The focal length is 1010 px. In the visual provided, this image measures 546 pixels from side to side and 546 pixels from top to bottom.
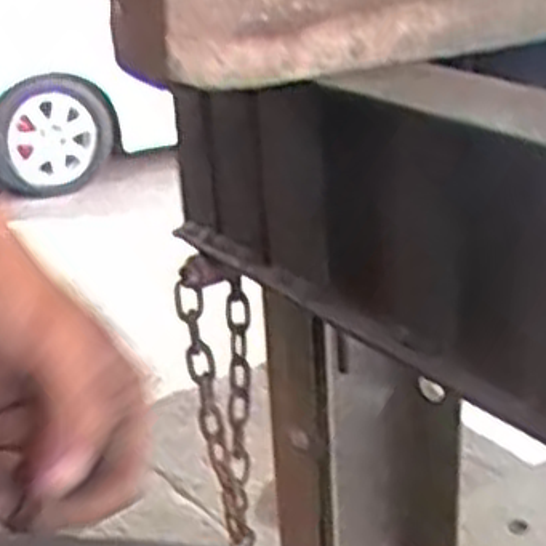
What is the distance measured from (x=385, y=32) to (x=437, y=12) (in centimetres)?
2.9

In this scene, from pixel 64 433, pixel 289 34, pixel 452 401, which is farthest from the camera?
pixel 452 401

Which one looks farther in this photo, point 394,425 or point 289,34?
point 394,425

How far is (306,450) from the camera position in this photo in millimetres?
716

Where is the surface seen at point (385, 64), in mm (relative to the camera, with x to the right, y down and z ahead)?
(53, -99, 481)

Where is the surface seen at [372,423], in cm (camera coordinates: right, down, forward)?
(8.0, 12.2, 80.9)

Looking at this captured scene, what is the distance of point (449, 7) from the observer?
19.34 inches

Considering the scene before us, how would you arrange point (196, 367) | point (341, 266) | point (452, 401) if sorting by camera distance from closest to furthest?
point (341, 266), point (196, 367), point (452, 401)

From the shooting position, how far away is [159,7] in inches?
16.86

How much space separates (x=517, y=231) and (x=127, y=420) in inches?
6.87

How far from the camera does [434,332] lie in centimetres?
45.5

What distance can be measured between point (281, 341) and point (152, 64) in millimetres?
295

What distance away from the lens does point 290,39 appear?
1.497 feet

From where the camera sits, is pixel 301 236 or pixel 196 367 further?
pixel 196 367

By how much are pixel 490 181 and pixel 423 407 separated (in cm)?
41.2

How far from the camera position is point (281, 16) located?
17.76 inches

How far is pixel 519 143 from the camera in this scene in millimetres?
372

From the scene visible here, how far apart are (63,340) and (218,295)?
0.960ft

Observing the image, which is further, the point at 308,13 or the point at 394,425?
the point at 394,425

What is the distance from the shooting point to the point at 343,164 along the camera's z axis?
1.587 feet

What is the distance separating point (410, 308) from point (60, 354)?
0.532 ft

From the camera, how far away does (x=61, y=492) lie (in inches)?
15.59

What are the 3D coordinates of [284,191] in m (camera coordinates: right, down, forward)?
(0.006, -0.043, 0.535)
